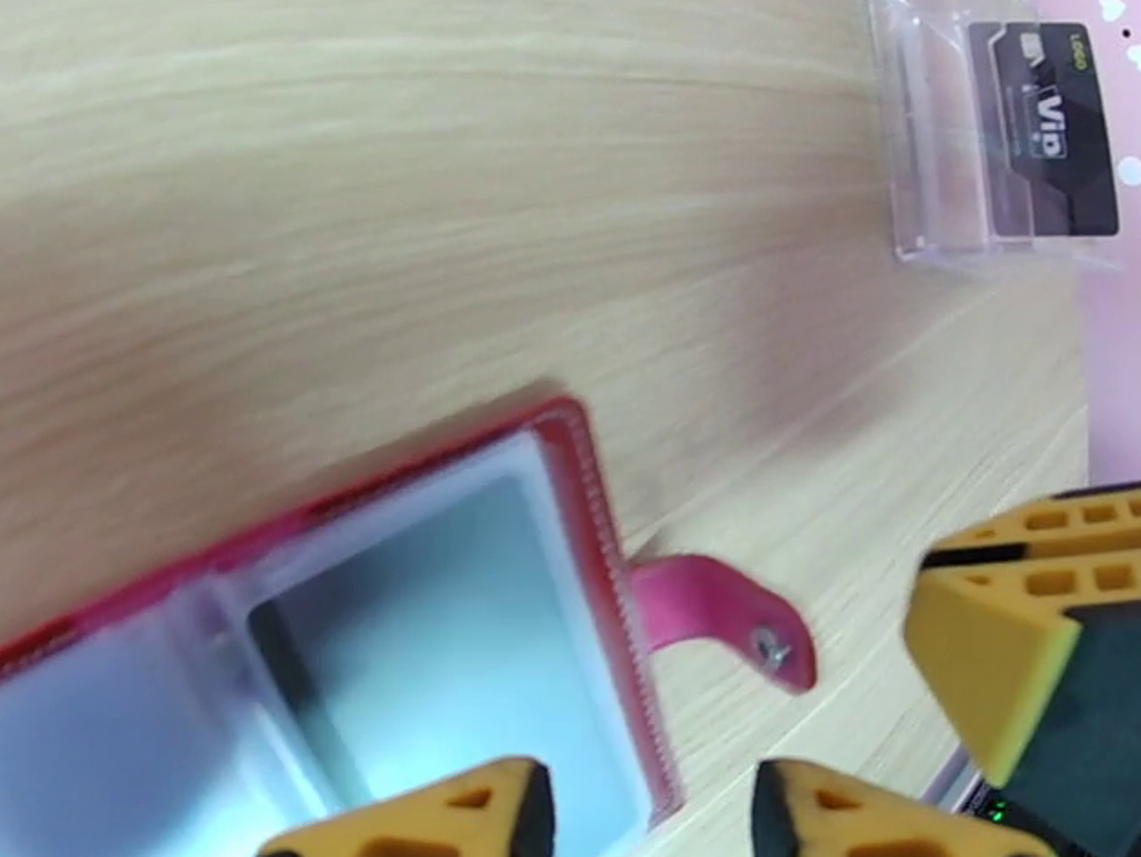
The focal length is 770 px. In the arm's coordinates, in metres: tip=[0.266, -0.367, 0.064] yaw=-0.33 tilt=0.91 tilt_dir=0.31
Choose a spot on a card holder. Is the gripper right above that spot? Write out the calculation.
Card holder: pixel (447, 617)
Where the gripper would land: (455, 696)
Offset right in the image ≈ -0.001 m
Offset up in the image ≈ 0.015 m
Image right, in the arm's axes = (cos(yaw), sin(yaw)) = (cos(-0.33), sin(-0.33)) = (0.946, -0.324)
Image up, in the arm's axes = (-sin(yaw), cos(yaw)) = (0.324, 0.946)
Move = offset right × image right + offset up × image up = -0.001 × (0.946, -0.324) + 0.015 × (0.324, 0.946) = (0.004, 0.015) m
Target = tip + move = (0.266, -0.367) + (0.004, 0.015) = (0.270, -0.352) m
Distance to move = √(0.004² + 0.015²) = 0.016 m
Lined up (within 0.02 m)? 0.016 < 0.02, so yes
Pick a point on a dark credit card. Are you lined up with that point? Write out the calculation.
Dark credit card: pixel (1039, 101)
Where the gripper would land: (455, 696)
Offset right in the image ≈ 0.212 m
Offset up in the image ≈ 0.169 m
Image right, in the arm's axes = (cos(yaw), sin(yaw)) = (cos(-0.33), sin(-0.33)) = (0.946, -0.324)
Image up, in the arm's axes = (-sin(yaw), cos(yaw)) = (0.324, 0.946)
Move = offset right × image right + offset up × image up = 0.212 × (0.946, -0.324) + 0.169 × (0.324, 0.946) = (0.255, 0.091) m
Target = tip + move = (0.266, -0.367) + (0.255, 0.091) = (0.521, -0.276) m
Distance to move = √(0.255² + 0.091²) = 0.271 m
Lined up (within 0.02 m)? 0.271 ≥ 0.02, so no
